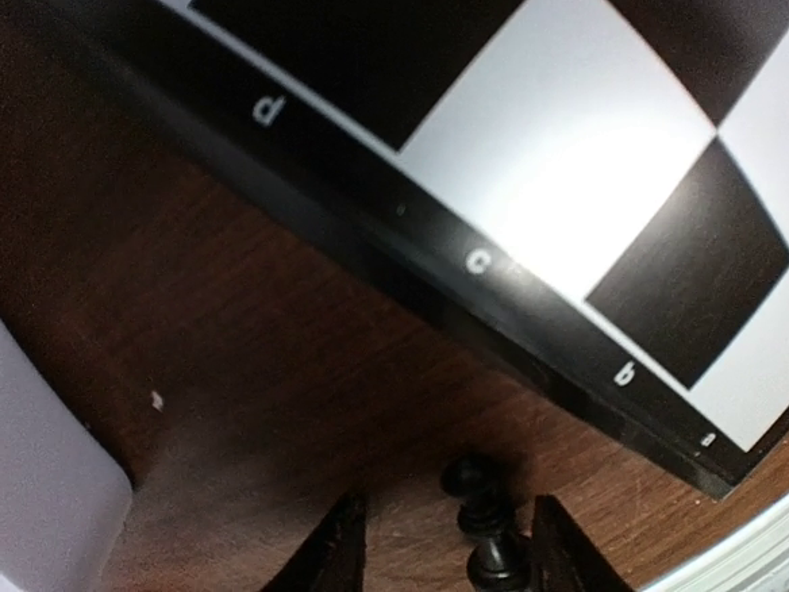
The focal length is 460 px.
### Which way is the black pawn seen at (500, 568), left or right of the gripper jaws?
right

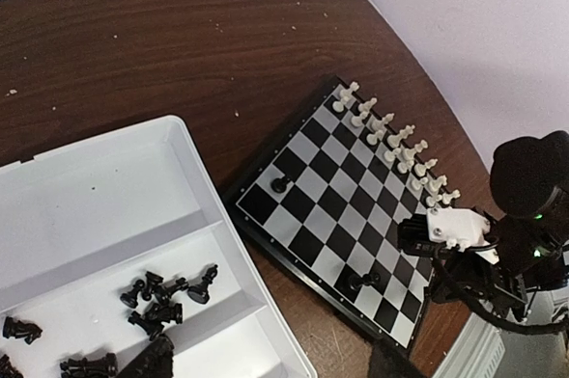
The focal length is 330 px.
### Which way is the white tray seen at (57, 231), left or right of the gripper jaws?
left

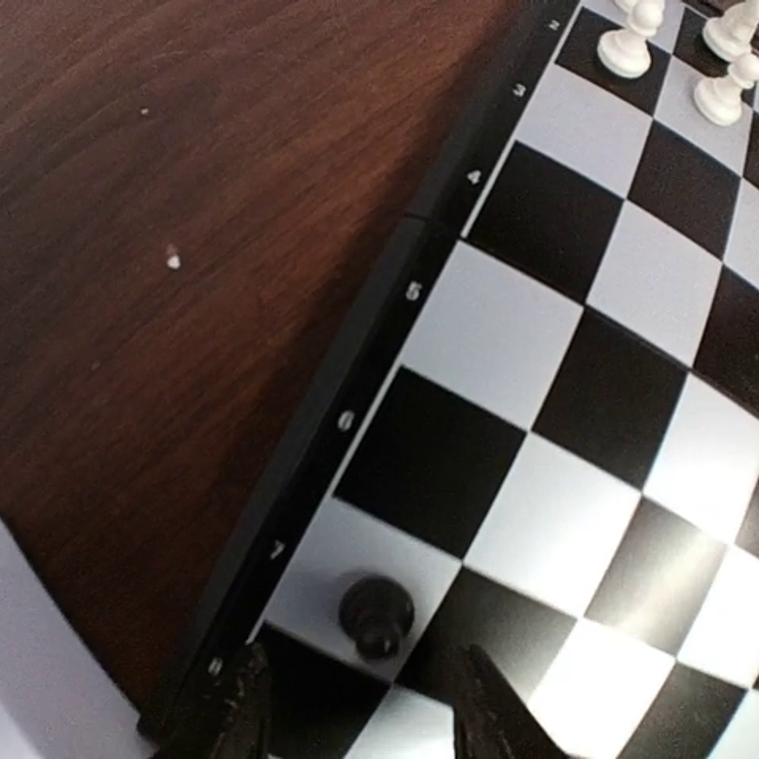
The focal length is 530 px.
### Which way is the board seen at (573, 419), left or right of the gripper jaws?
right

